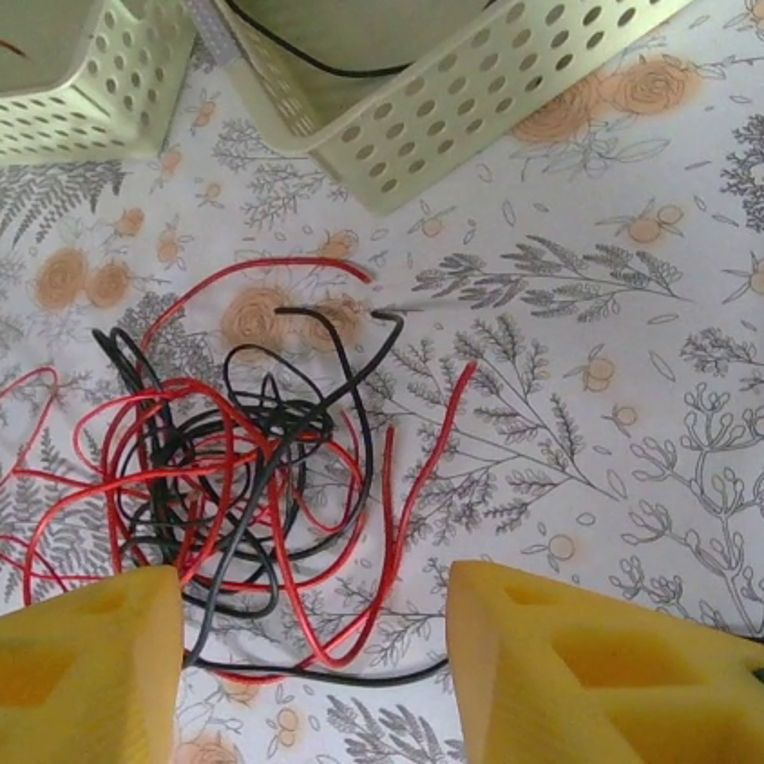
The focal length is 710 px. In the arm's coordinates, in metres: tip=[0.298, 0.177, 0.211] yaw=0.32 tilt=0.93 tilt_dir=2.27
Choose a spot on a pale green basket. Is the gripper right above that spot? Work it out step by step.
Pale green basket: at (386, 138)
Spot straight below the gripper: (552, 614)
Error right in the picture ~ -0.027 m
Error up in the picture ~ 0.173 m
Picture right, in the arm's axes = (cos(yaw), sin(yaw)) = (cos(0.32), sin(0.32)) = (0.949, 0.315)
Picture up, in the arm's axes = (-sin(yaw), cos(yaw)) = (-0.315, 0.949)
Move = error right * picture right + error up * picture up = -0.027 * (0.949, 0.315) + 0.173 * (-0.315, 0.949) = (-0.080, 0.156) m
Goal = tip + move = (0.298, 0.177) + (-0.080, 0.156) = (0.218, 0.333) m
Length of the move = sqrt((-0.080)**2 + 0.156**2) = 0.175 m
Lined up (within 0.02 m)? 0.175 >= 0.02, so no
